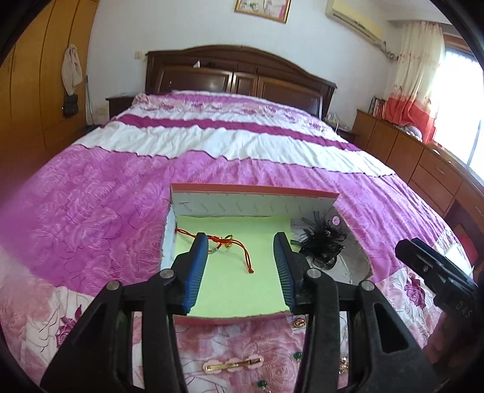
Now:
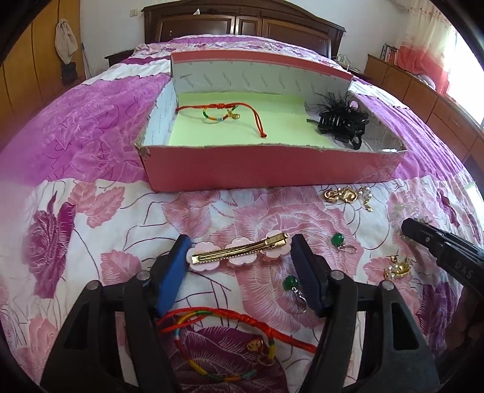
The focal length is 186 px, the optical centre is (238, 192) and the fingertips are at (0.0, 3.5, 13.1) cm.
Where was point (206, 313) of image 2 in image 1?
out of view
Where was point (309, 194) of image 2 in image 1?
[281, 324]
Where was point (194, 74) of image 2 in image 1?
[191, 202]
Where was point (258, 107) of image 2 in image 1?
[249, 232]
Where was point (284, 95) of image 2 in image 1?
[273, 216]
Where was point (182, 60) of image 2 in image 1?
[181, 190]
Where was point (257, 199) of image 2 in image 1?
[243, 332]
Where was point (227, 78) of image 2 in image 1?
[222, 206]
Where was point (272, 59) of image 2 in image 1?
[265, 190]
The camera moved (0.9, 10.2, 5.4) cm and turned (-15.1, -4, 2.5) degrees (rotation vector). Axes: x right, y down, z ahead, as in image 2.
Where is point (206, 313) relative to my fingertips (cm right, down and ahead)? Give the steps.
Same point in image 1: out of view, so can't triangulate
Depth ~ 8.6 cm
Right of the camera ~ -1.8 cm
Down from the camera ~ 6.7 cm
Offset = (right, down, depth) - fingertips = (-1.8, 6.7, 8.6) - (0.0, 3.5, 13.1) = (-1.8, 3.2, -4.5) cm
Between the fingers? no
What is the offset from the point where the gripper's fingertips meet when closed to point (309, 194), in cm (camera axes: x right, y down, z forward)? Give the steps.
Same point in image 1: (281, 324)
Lens distortion: too large to triangulate
Depth ~ 15.4 cm
Right of the camera ~ 6.1 cm
Down from the camera ~ 0.2 cm
Offset = (right, down, depth) - fingertips = (6.1, 0.2, 15.4) - (0.0, 3.5, 13.1) = (6.1, -3.3, 2.3) cm
Between the fingers? no
